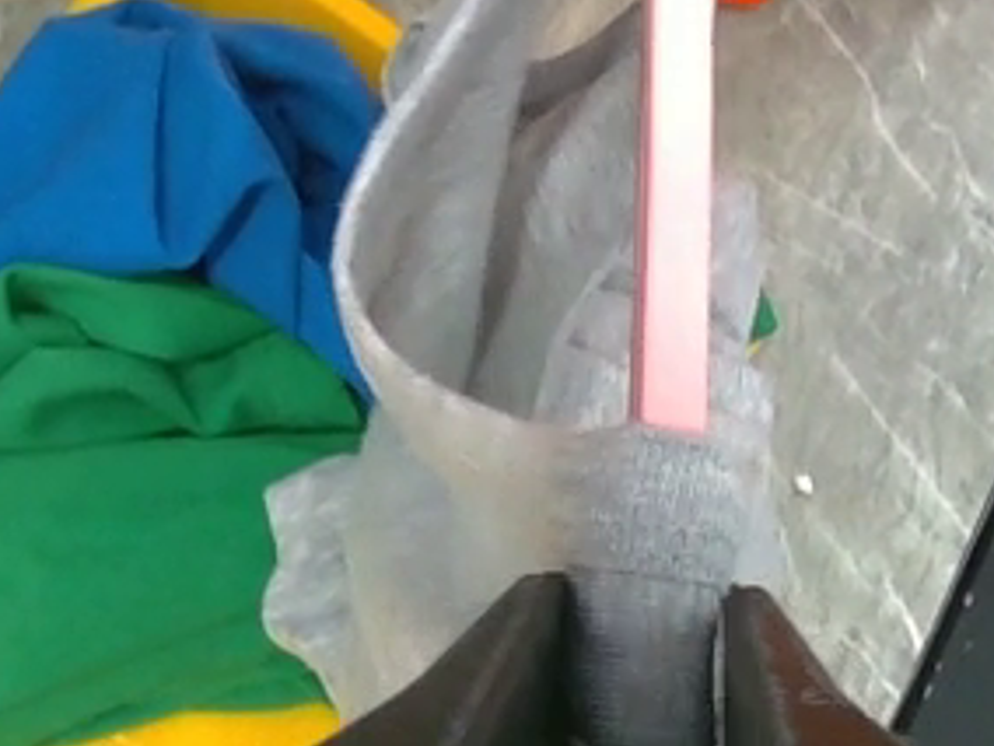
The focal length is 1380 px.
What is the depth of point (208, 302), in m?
0.401
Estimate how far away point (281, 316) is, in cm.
41.4
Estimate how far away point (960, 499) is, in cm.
56.4
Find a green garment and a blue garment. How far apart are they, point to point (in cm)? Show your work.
Green garment: at (40, 544), depth ~ 38.4 cm
Blue garment: at (155, 138), depth ~ 38.8 cm
Offset in the image plane ~ 11.9 cm
Depth offset = 38.8 - 38.4 = 0.4 cm
Total distance = sqrt(offset in the image plane**2 + depth offset**2) = sqrt(11.9**2 + 0.4**2) = 11.9 cm
